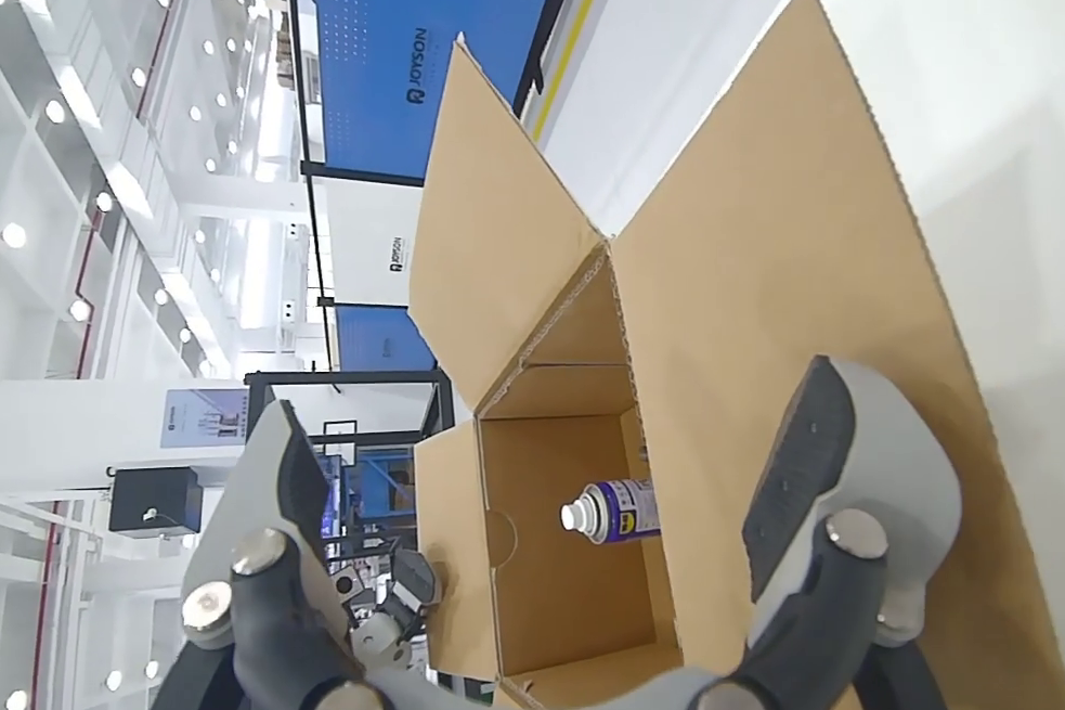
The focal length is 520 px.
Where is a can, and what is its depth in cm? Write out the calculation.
Position in the image: (614, 512)
Opposite edges: (603, 481), (613, 543)
Size in the image = √((613 - 603)² + (543 - 481)²) = 63 px
True size ≈ 4.3 cm
Depth = focal length × true size / size in the image = 520 × 4.3 / 63 = 35.5 cm
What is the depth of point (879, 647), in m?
0.07
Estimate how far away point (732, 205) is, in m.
0.14
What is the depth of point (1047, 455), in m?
0.20
